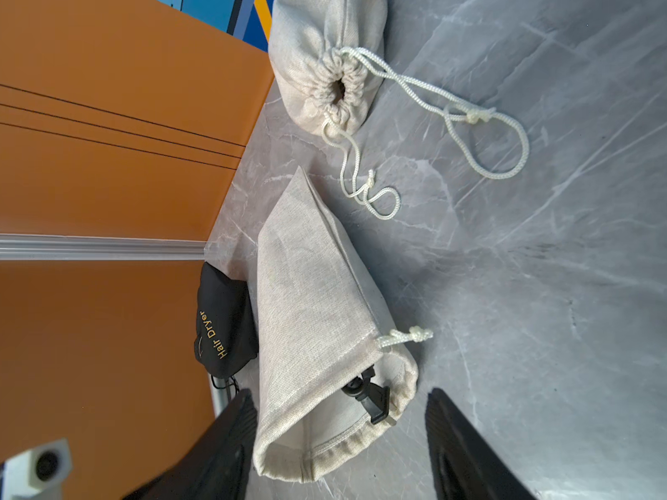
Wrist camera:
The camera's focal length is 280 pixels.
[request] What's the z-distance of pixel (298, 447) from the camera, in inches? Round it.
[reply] Estimated at 11 in.
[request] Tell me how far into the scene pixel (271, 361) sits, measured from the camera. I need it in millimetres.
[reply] I'd say 230 mm.
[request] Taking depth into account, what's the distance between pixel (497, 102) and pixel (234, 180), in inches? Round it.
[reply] Roughly 22 in in a straight line.
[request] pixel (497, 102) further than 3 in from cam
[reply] Yes
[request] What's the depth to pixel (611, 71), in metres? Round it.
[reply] 0.14 m or so.
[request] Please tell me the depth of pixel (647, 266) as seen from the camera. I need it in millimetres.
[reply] Somewhere near 127 mm.
